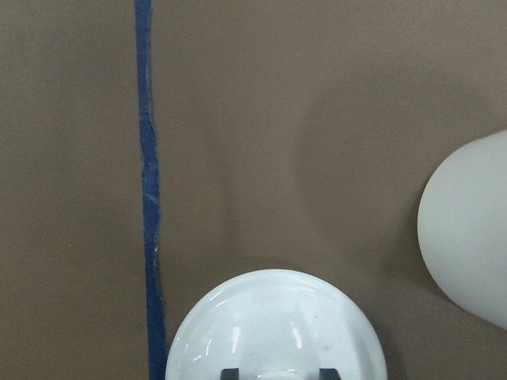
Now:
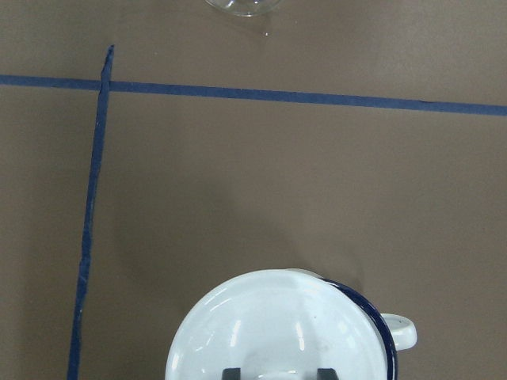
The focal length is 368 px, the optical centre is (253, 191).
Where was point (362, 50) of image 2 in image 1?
out of view
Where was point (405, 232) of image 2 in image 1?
out of view
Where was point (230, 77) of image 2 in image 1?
out of view
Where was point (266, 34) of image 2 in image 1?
out of view
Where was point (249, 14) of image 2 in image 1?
out of view
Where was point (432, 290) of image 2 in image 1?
out of view
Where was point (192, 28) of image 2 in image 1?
out of view
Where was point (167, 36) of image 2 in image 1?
out of view
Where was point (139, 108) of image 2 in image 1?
out of view
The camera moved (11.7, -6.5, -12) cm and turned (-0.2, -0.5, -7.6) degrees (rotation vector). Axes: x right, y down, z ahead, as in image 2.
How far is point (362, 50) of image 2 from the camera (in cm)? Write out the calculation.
In image 1: out of view, so can't triangulate
Depth by eye ~ 33.3 cm
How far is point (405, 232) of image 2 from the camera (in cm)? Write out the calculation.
In image 1: out of view, so can't triangulate
Depth by eye ~ 32.3 cm
